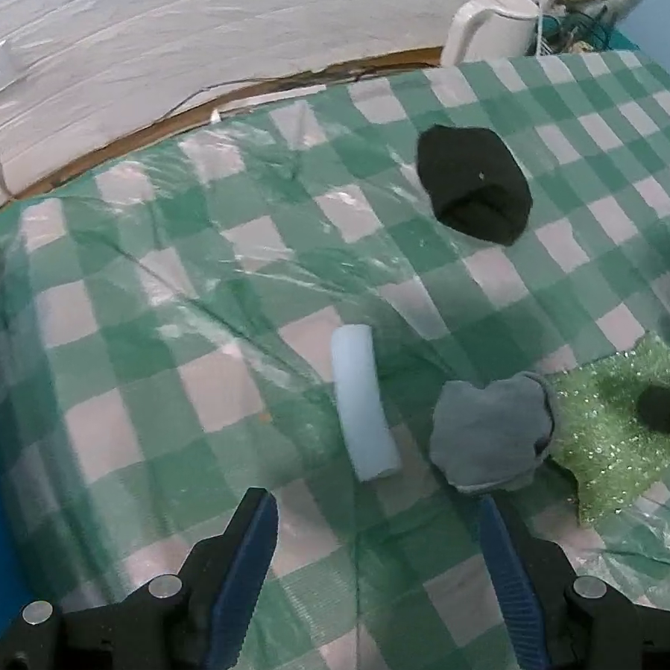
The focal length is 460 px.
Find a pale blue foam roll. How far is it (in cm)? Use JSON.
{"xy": [364, 412], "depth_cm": 20.0}
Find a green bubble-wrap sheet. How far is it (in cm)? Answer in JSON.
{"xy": [617, 429], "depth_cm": 21.4}
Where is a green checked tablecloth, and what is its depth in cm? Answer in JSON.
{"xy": [259, 295], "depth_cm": 22.0}
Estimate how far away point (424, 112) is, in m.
0.267
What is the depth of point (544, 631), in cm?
6.8
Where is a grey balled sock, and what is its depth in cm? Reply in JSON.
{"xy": [490, 437], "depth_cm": 17.6}
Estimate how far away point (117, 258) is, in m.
0.207
